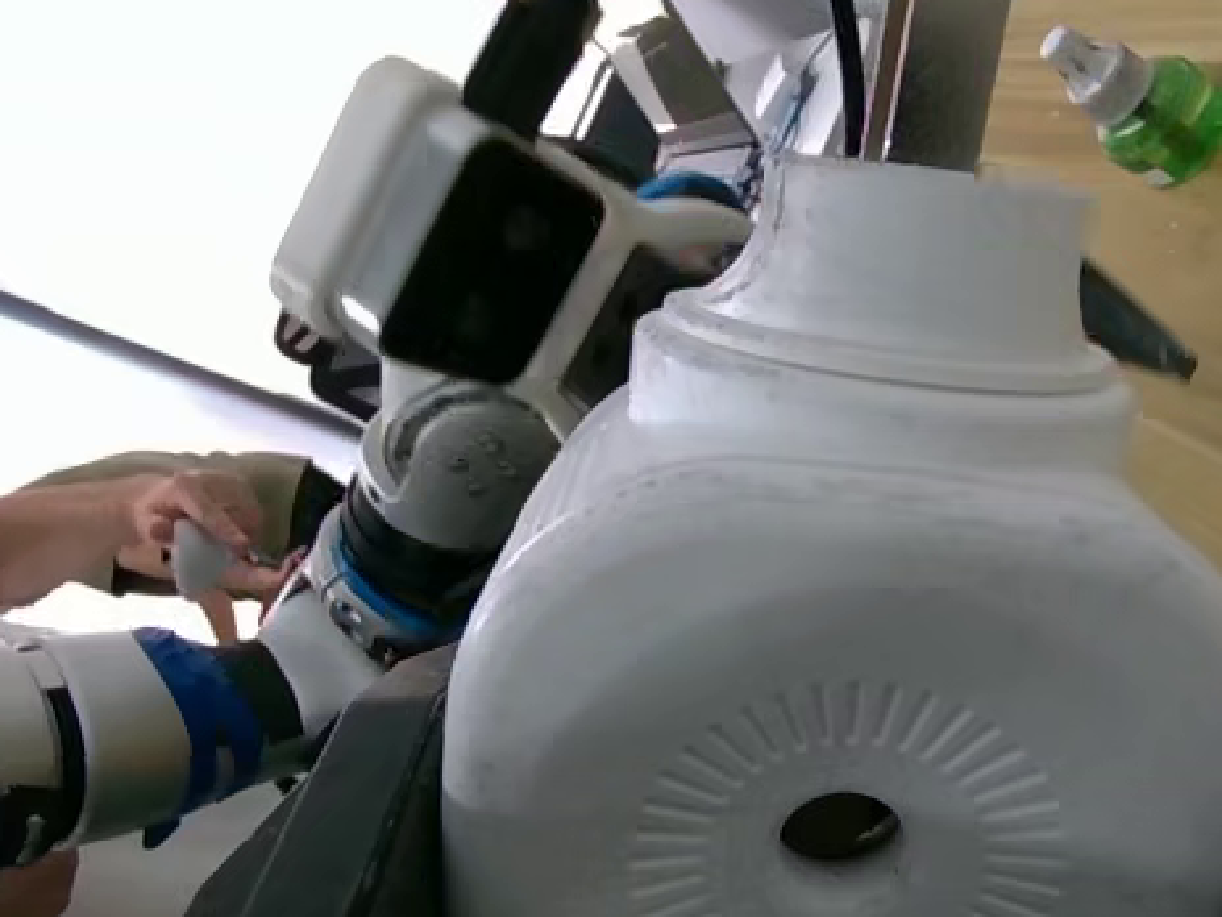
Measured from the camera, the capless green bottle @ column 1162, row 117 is 400 mm away.
